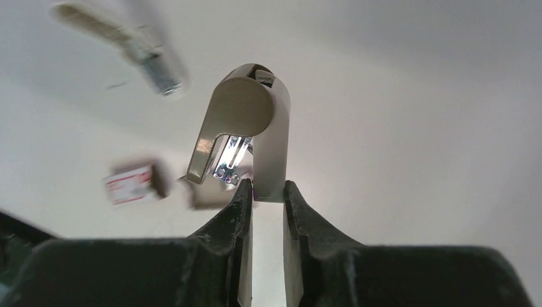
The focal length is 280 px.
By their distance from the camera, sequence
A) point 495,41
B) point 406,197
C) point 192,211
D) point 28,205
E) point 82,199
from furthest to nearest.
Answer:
1. point 28,205
2. point 82,199
3. point 192,211
4. point 406,197
5. point 495,41

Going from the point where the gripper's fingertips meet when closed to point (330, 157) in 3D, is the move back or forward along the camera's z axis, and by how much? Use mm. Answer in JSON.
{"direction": "forward", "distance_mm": 97}

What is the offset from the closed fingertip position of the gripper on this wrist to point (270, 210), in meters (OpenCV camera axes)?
(-0.001, 0.041, 0.131)

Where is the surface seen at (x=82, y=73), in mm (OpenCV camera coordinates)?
(-194, -82, 276)

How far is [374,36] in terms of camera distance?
0.675ft

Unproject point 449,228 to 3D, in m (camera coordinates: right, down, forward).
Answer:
(0.157, 0.067, 0.243)

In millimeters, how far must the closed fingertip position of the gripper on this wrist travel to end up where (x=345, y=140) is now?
113

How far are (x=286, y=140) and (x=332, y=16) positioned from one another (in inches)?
5.38

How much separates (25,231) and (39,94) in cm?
22.5

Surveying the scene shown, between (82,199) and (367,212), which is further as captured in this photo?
(82,199)

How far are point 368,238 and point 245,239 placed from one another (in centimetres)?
22.3

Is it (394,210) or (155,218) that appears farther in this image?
(155,218)

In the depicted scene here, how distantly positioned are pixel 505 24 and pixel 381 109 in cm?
9.5

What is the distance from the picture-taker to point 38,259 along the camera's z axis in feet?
0.11

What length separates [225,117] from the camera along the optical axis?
0.12 metres

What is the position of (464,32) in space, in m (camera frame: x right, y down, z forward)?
(0.135, -0.086, 0.192)

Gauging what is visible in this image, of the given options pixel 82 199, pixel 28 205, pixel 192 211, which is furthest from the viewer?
pixel 28 205

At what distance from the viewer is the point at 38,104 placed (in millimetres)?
304

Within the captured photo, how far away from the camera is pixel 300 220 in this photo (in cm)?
9.0

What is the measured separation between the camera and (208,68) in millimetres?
244

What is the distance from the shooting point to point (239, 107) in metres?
0.11

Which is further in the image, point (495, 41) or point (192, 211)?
point (192, 211)

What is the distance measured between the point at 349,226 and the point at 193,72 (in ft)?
0.67

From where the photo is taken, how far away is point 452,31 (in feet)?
0.63

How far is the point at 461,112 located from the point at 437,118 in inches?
0.66

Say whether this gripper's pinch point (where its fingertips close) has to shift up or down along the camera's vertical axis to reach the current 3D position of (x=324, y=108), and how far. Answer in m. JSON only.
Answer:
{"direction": "up", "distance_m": 0.055}

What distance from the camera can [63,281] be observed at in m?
0.03
